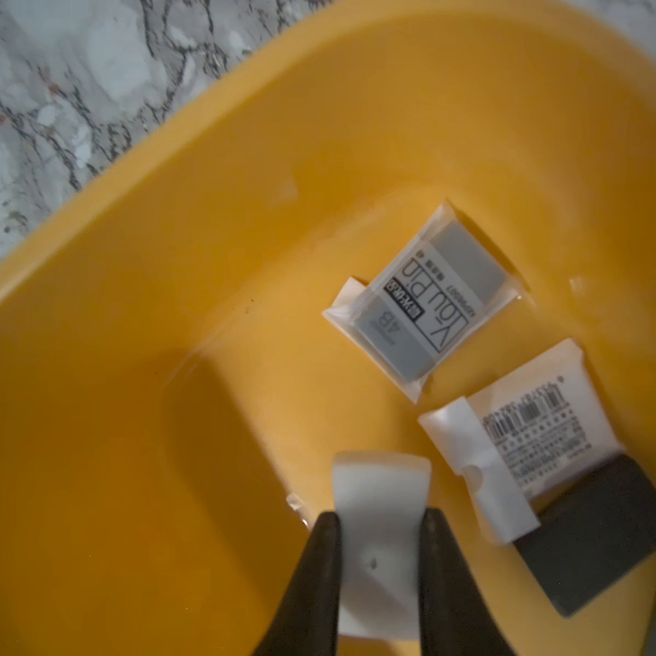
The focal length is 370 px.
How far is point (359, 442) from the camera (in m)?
0.123
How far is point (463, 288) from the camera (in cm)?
11.4
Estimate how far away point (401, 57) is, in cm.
6.9
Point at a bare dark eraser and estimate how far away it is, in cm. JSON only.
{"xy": [610, 522], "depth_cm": 11.2}
